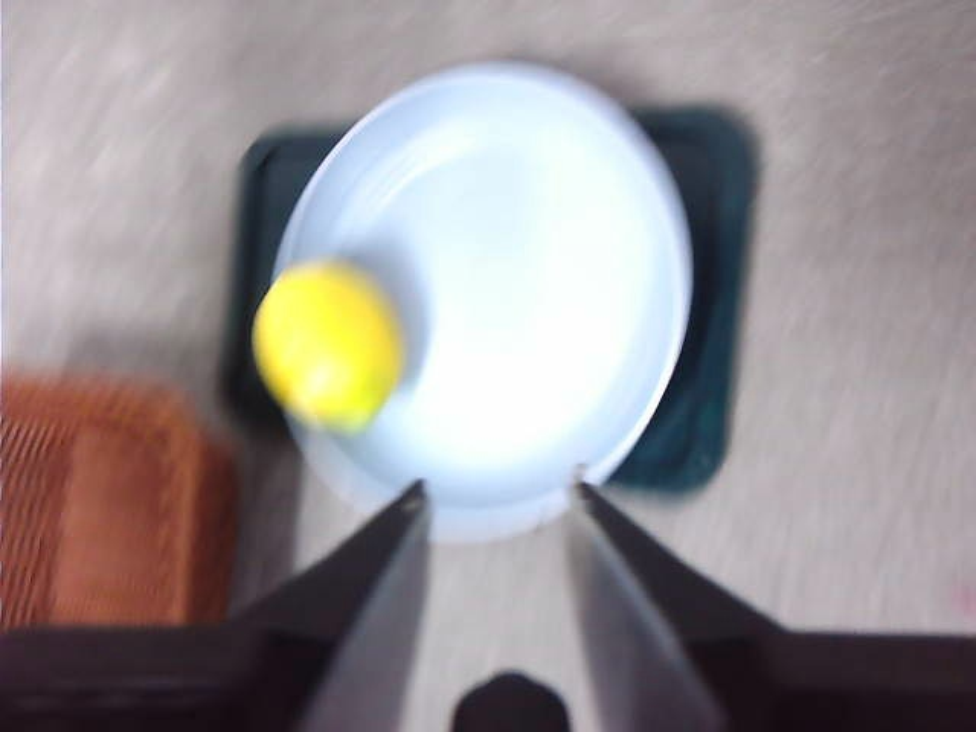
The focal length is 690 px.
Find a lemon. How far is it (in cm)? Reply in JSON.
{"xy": [328, 343], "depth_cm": 28.2}
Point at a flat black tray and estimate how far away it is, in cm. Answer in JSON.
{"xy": [708, 349], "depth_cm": 27.1}
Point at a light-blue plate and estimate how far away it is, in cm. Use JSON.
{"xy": [536, 307], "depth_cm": 29.7}
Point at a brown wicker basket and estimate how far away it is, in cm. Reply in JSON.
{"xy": [90, 505], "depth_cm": 40.6}
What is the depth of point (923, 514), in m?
0.245
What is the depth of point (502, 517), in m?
0.281
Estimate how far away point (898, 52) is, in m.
0.252
